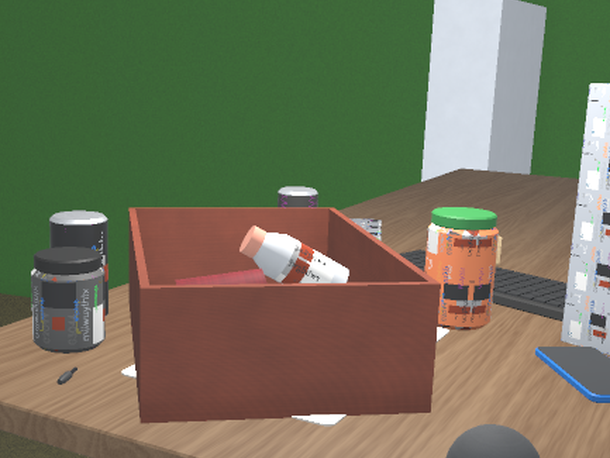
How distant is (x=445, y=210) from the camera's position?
1.07 metres

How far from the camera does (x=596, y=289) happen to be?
99.8 centimetres

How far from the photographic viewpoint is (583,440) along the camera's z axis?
768 millimetres

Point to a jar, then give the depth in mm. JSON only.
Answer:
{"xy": [462, 264], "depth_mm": 1033}

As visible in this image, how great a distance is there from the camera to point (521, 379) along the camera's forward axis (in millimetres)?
906

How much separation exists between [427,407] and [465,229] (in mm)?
282

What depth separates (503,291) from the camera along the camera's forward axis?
3.876 ft

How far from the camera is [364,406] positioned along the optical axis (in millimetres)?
795

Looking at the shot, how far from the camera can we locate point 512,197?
2.08 m

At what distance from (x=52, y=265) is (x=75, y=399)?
16.0 centimetres

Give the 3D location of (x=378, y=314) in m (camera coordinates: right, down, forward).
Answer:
(0.063, 0.075, 0.780)

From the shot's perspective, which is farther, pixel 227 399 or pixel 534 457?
pixel 227 399

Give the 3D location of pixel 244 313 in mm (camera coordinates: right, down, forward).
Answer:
(-51, 72, 754)

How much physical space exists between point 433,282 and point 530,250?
2.554 ft

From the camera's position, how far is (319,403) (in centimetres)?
78.5

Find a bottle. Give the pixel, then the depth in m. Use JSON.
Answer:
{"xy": [290, 260], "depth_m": 0.875}

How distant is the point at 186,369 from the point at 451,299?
398mm

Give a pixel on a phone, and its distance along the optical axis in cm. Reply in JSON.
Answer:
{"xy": [596, 375], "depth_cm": 90.5}
